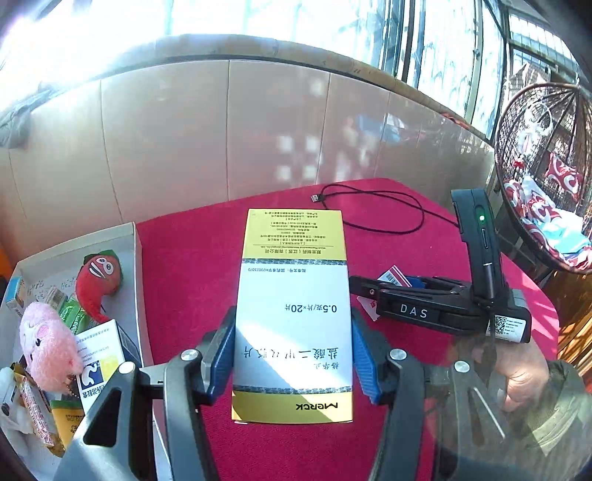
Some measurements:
Input: Along the camera's optical axis, how much farther is the pepper plush seen at (98,276) than the flat yellow-and-white cardboard medicine box seen at (294,315)? (in centimeters) Digits only.
Output: 5.6
Input: the depth at the crimson towelling cloth seen at (192,259)? (in centimeters) Digits only.
Output: 27.2
Input: Is point (459,331) at a shallower depth than the tray seen at (135,259)?
Output: Yep
Input: How far away from the viewer does point (432,380) sit? (in centimeters) Digits only.
Output: 6.1
